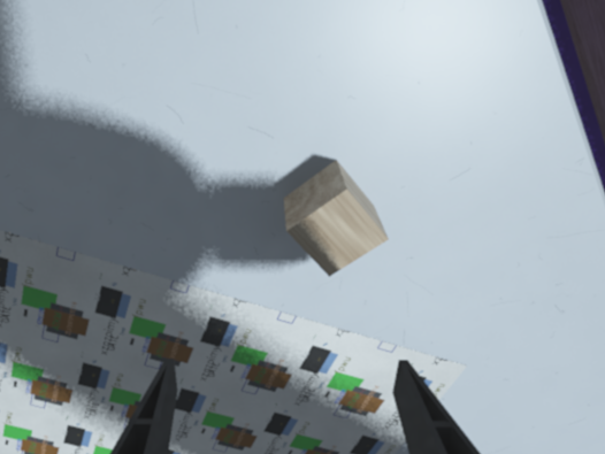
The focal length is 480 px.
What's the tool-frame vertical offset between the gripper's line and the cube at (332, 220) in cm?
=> 3.2 centimeters up
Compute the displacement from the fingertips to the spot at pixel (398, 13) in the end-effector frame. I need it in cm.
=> 3.6 centimeters right, 9.5 centimeters up, 6.2 centimeters forward
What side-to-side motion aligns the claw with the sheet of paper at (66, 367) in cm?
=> 10.2 centimeters left
